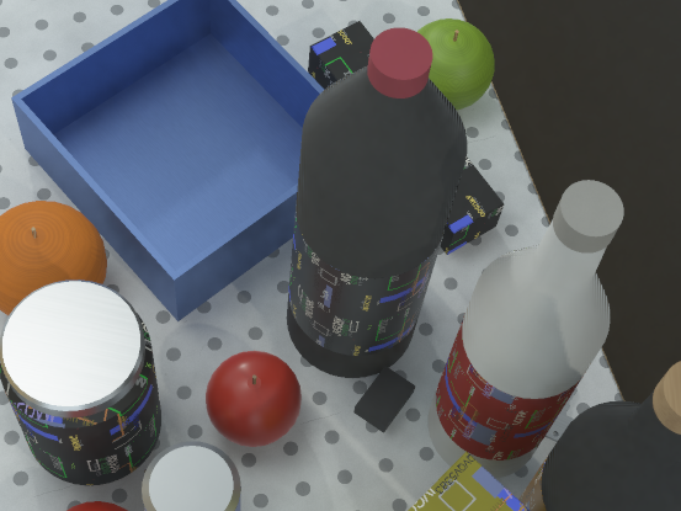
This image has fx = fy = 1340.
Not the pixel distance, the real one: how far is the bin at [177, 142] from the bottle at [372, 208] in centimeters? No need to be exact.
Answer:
about 31 cm
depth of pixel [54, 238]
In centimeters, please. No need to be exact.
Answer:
about 85 cm
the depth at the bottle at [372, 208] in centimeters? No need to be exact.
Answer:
about 69 cm
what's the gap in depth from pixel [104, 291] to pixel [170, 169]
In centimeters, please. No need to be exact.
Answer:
about 19 cm
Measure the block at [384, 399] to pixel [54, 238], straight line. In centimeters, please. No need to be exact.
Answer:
about 24 cm
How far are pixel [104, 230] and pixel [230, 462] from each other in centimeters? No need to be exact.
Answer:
about 25 cm
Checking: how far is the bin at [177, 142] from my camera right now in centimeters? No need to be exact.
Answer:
about 97 cm
